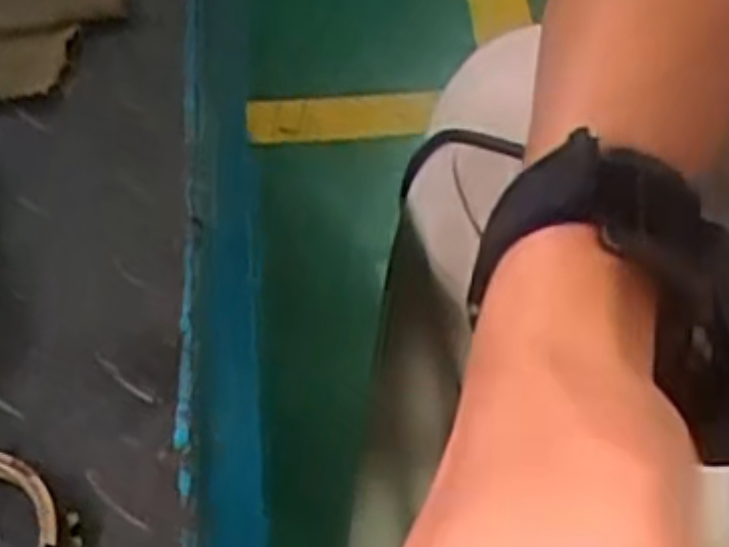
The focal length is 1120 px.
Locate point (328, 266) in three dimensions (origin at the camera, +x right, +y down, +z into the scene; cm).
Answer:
(-4.4, -0.9, 136.7)

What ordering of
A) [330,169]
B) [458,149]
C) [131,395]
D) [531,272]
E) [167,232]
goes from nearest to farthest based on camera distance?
[531,272], [131,395], [167,232], [458,149], [330,169]

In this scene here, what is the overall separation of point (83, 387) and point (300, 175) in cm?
101.5

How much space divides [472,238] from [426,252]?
30mm

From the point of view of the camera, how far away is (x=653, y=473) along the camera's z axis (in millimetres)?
213

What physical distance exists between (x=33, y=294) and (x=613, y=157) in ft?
0.571

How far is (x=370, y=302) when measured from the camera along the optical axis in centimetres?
139.1

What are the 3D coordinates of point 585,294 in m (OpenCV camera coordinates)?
(0.051, 0.005, 0.265)

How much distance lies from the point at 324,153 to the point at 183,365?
3.340ft

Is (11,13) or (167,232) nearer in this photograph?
(167,232)

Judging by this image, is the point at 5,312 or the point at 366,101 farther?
the point at 366,101

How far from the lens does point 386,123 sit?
4.396ft

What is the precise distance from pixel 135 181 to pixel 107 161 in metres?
0.017

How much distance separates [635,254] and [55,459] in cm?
15.9

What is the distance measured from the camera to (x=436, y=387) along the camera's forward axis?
1.516 ft

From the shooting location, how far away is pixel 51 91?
1.304 ft

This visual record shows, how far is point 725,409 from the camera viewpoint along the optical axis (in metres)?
0.296

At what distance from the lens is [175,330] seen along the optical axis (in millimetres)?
323

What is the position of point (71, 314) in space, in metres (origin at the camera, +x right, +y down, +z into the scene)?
(-0.088, 0.012, 0.331)

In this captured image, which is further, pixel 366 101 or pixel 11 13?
pixel 366 101

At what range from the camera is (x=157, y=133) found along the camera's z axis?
38.1 cm

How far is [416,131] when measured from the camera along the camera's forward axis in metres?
1.357

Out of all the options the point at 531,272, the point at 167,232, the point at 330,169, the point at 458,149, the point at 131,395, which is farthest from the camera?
the point at 330,169
